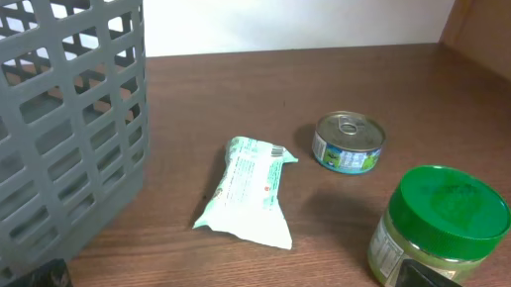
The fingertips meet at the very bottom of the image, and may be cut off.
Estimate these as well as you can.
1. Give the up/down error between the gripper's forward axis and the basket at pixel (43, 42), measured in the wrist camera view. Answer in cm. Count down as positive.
-5.8
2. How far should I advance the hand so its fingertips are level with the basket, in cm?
9.6
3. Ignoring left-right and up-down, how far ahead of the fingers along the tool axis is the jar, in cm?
9.1
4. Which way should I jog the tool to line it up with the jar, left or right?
right
